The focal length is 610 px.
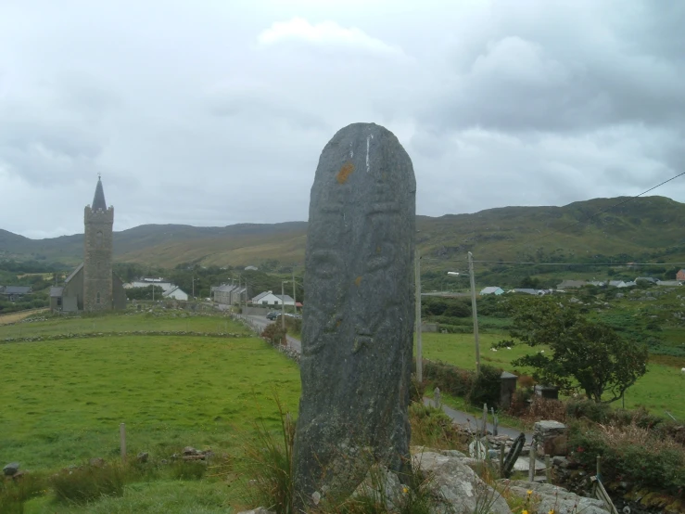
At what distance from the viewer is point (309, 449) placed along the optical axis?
5.12 m

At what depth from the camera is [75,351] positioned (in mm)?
39438

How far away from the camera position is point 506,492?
4973 millimetres

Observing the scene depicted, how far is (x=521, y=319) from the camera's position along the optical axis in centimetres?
2134

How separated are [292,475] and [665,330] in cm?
5015

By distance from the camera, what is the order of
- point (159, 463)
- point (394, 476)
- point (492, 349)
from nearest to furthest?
point (394, 476) → point (159, 463) → point (492, 349)

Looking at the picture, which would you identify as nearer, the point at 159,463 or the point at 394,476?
the point at 394,476

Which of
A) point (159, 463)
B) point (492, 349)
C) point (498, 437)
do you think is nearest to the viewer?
point (159, 463)

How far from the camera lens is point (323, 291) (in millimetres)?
5398

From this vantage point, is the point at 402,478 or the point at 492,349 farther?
the point at 492,349

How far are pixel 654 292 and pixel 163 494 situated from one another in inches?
2853

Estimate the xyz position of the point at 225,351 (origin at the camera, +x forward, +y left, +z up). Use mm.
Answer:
(40375, 7697, -6200)

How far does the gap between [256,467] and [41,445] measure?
459 inches

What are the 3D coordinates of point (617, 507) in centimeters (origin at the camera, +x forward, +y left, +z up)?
(955, -429, -391)

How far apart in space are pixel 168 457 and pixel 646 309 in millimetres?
53531

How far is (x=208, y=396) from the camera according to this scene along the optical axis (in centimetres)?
2291

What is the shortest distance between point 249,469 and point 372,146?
306 cm

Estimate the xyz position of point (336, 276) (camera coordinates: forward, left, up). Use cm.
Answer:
(537, 5, -17)

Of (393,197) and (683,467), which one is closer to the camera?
(393,197)

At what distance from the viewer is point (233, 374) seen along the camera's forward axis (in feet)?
97.6

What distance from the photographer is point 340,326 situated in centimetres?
529

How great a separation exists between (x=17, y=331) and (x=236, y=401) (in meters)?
41.7

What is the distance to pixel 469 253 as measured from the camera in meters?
24.5
